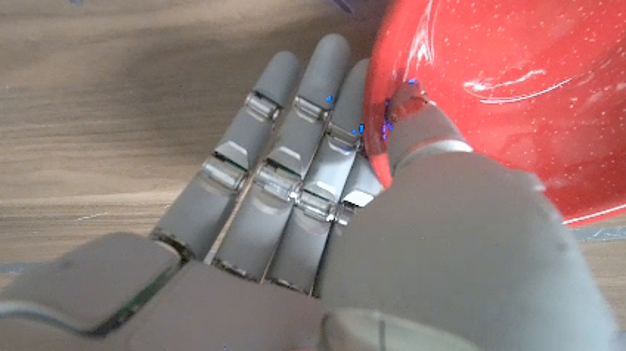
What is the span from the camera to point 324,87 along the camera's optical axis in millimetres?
116

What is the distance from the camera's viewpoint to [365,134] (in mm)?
114

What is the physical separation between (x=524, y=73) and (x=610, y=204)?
63 mm

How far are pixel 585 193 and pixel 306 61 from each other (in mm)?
137

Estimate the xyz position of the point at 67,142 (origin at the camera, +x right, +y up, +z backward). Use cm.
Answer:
(-14.4, 1.7, -19.0)

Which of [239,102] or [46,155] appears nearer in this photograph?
[239,102]

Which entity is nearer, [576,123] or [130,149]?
[576,123]

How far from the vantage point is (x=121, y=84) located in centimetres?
16.5

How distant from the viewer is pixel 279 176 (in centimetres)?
10.4

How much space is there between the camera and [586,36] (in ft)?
0.467

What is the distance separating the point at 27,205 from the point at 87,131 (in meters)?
0.100

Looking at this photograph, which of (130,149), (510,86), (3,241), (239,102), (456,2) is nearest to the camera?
(456,2)

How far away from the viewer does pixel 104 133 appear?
0.186 meters

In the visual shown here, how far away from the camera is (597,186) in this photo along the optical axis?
14.8cm

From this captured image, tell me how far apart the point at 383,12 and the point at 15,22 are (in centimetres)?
15.7

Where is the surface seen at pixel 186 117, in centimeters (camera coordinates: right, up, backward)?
(-6.9, 2.9, -18.1)

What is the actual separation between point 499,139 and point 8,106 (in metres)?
0.249

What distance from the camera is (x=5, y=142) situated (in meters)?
0.189

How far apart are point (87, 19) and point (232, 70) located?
0.203 feet

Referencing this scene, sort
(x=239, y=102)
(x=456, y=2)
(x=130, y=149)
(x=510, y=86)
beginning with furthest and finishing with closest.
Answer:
(x=130, y=149) → (x=239, y=102) → (x=510, y=86) → (x=456, y=2)

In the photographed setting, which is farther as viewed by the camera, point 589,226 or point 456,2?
point 589,226

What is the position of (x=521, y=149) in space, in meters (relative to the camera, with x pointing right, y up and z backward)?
(0.098, 0.011, -0.158)

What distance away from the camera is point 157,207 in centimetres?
23.5
